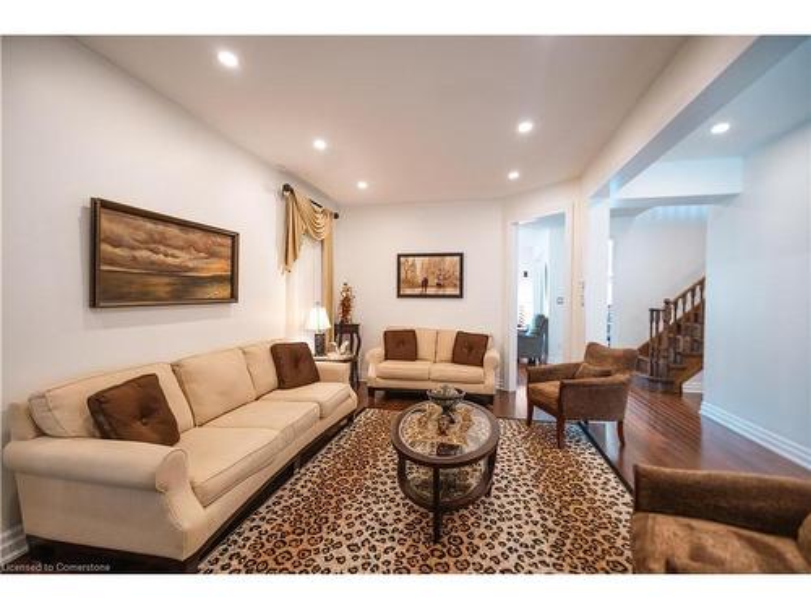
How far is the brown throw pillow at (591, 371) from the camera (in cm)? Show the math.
Edge pixels: (576, 371), (612, 371)
Physical size ≈ 34.6 cm
Apparent size = 612 - 576 = 36 px
Focal length ≈ 320 px
Distance from the camera = focal length * physical size / apparent size = 320 * 34.6 / 36 = 307.6 cm
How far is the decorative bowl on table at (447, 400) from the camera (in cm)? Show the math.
Edge pixels: (427, 391), (455, 409)
Physical size ≈ 24.8 cm
Apparent size = sqrt((455 - 427)^2 + (409 - 391)^2) = 33 px
Distance from the camera = focal length * physical size / apparent size = 320 * 24.8 / 33 = 240.5 cm
